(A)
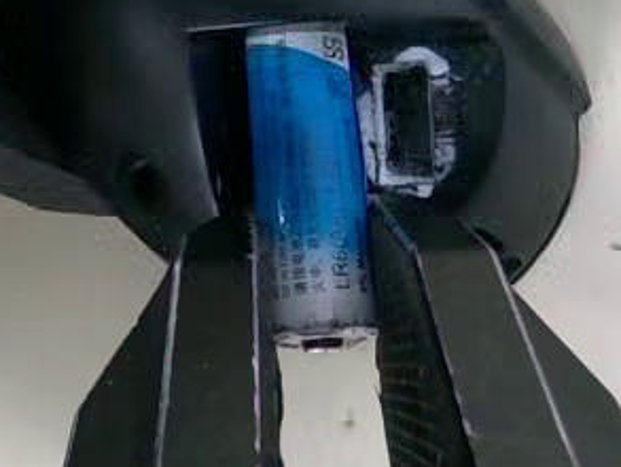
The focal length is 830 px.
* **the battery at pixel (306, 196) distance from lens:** 10 cm.
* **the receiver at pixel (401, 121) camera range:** 10 cm.
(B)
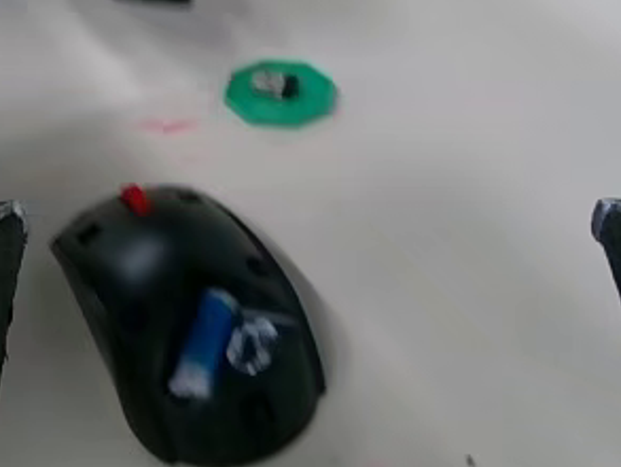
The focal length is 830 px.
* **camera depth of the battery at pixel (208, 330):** 23 cm.
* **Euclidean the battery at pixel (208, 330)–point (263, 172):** 10 cm.
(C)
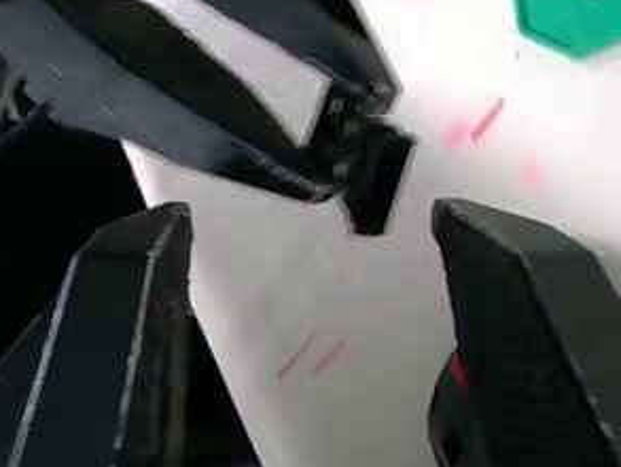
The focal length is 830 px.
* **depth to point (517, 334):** 8 cm.
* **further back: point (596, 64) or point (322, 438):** Point (322, 438).
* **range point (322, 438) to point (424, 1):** 14 cm.
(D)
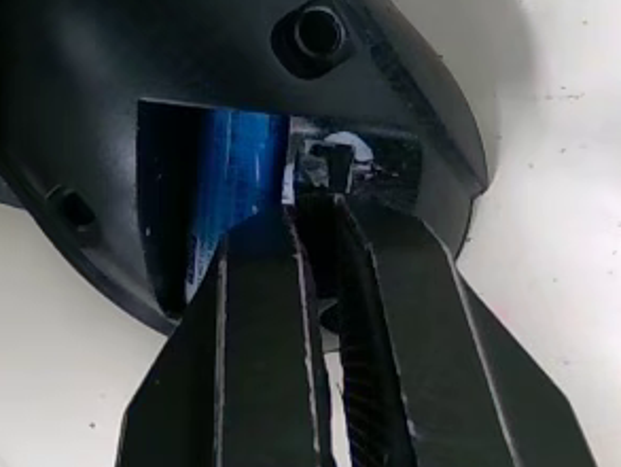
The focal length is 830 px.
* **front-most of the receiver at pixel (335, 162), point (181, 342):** Point (181, 342).
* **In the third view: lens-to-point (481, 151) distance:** 23 cm.
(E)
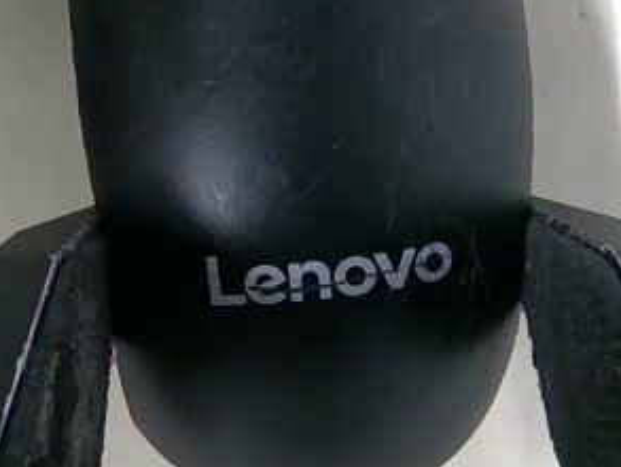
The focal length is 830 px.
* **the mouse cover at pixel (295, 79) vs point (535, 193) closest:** The mouse cover at pixel (295, 79).
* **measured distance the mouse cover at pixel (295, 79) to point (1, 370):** 4 cm.
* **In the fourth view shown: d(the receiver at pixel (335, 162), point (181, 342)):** 4 cm.
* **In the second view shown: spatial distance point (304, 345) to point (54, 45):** 22 cm.
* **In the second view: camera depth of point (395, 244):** 29 cm.
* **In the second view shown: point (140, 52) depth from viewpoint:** 38 cm.
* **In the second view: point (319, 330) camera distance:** 26 cm.
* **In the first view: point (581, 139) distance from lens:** 11 cm.
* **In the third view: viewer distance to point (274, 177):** 11 cm.
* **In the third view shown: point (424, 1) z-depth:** 26 cm.
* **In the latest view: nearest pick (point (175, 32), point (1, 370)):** Point (1, 370).
